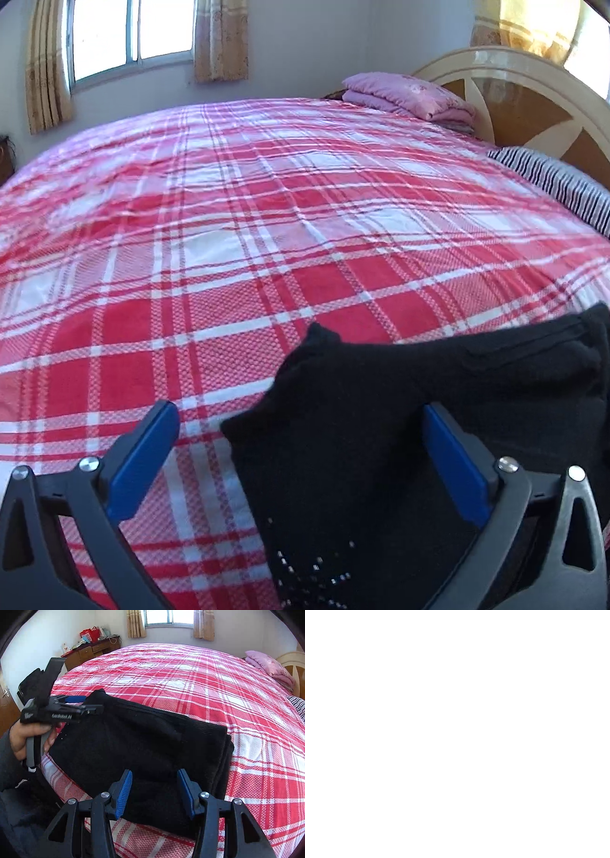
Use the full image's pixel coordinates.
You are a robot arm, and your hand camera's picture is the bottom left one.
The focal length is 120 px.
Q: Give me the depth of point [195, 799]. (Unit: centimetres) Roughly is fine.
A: 7 cm, roughly.
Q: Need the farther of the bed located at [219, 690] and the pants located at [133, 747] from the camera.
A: The bed is more distant.
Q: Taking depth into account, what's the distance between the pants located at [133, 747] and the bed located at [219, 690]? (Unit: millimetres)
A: Somewhere around 266 mm.
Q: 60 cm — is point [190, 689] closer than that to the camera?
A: yep
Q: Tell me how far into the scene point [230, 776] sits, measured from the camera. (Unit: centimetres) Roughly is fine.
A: Its depth is about 12 cm.
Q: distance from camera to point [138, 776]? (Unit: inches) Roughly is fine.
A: About 5 in from the camera.
